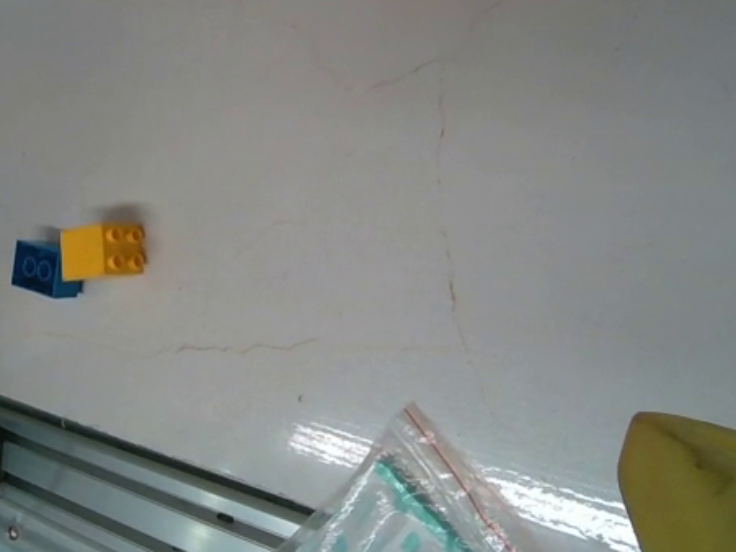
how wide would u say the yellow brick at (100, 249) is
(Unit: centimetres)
3.0
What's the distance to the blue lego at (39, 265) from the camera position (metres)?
0.424
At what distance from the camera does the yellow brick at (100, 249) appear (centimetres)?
38.0
